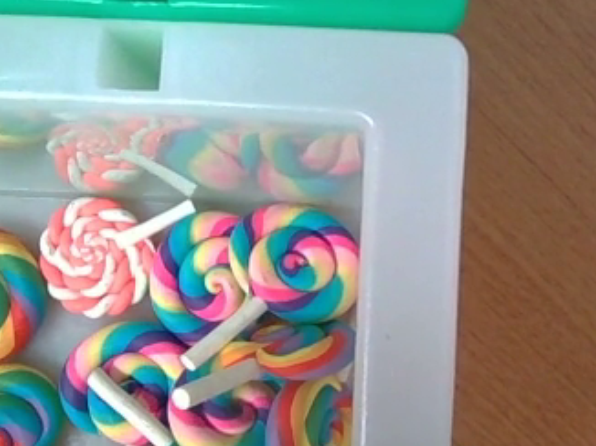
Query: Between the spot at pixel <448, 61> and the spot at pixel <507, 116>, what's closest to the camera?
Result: the spot at pixel <448, 61>
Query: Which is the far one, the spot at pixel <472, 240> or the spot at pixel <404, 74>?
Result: the spot at pixel <472, 240>
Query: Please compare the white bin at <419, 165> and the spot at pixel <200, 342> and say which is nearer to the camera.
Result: the white bin at <419, 165>
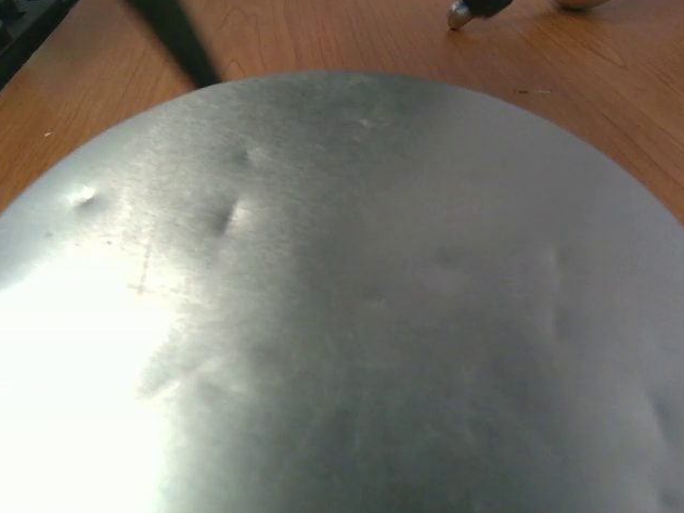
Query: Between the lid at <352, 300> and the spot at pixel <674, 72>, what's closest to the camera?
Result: the lid at <352, 300>
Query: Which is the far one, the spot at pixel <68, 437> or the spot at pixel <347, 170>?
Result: the spot at pixel <347, 170>
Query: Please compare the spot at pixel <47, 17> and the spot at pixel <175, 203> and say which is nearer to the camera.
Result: the spot at pixel <175, 203>
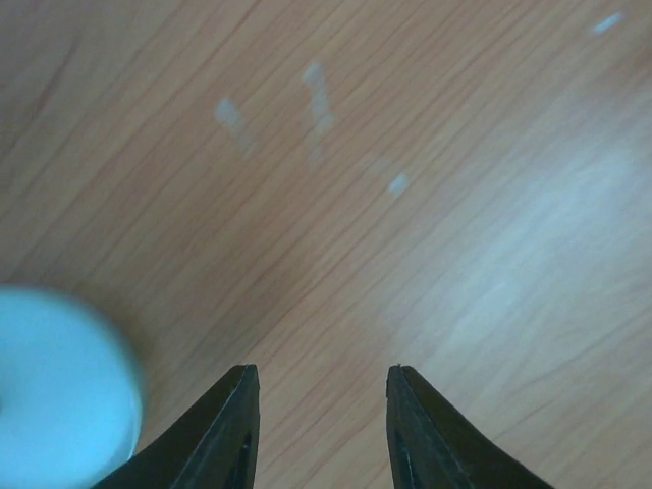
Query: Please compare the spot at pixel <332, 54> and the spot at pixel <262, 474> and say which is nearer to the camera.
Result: the spot at pixel <332, 54>
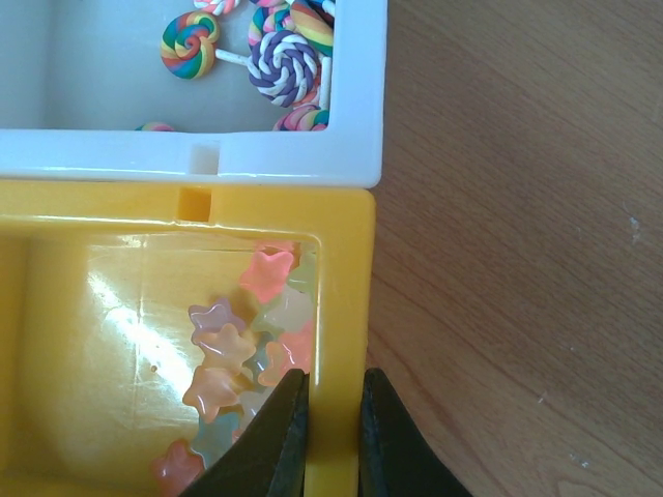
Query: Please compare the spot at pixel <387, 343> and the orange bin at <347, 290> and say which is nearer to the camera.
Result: the orange bin at <347, 290>
